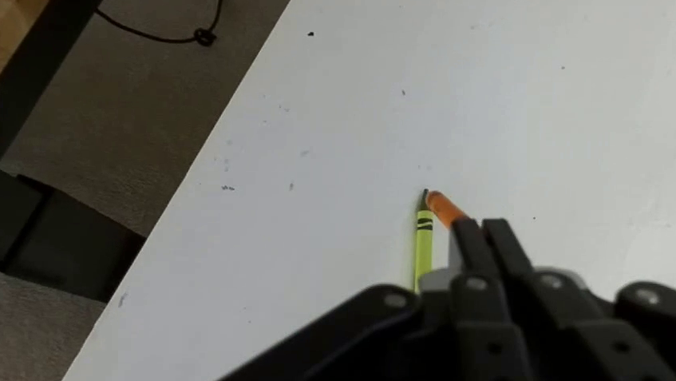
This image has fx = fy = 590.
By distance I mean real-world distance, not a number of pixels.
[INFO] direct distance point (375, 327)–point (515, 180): 230 millimeters
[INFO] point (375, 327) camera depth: 108 millimeters
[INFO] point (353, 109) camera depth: 346 millimeters
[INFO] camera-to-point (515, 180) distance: 318 millimeters
